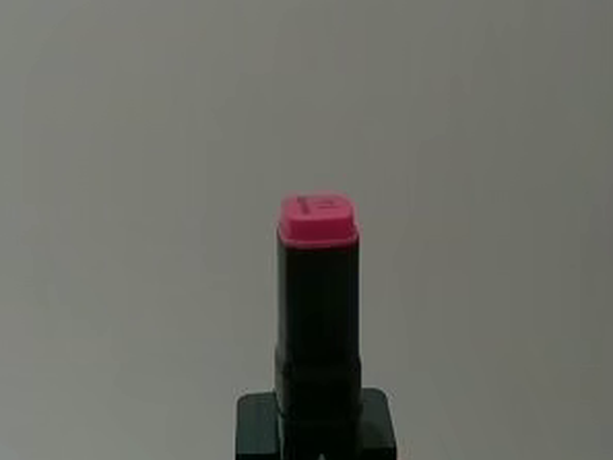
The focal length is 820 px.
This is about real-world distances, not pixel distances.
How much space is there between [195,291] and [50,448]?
12.6cm

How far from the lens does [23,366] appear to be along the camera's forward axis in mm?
390

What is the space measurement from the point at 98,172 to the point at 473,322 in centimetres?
16.5

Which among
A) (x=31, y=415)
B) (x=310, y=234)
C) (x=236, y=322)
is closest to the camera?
(x=310, y=234)

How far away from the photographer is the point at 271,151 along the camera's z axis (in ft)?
1.02

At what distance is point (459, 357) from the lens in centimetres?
30.9

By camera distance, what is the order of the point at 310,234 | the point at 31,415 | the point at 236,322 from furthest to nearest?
the point at 31,415 > the point at 236,322 > the point at 310,234

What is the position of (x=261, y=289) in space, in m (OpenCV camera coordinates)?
(-0.018, 0.024, 0.331)

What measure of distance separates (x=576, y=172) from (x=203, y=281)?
154mm

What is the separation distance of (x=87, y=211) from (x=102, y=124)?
1.59 inches

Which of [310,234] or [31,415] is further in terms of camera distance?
[31,415]

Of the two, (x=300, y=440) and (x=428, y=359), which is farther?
(x=428, y=359)

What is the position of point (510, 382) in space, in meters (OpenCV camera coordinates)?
(0.075, 0.056, 0.305)

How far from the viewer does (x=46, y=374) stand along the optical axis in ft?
1.27

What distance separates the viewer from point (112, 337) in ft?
1.20

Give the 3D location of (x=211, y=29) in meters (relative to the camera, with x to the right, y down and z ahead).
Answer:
(-0.036, -0.076, 0.303)

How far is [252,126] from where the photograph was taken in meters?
0.31

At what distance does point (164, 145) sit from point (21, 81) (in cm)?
7.2

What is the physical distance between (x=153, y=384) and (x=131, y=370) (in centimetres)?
1.2

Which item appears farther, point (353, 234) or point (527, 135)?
point (527, 135)

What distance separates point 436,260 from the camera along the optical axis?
0.985 ft

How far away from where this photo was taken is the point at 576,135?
0.882ft

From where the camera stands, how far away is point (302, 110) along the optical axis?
30.0 centimetres
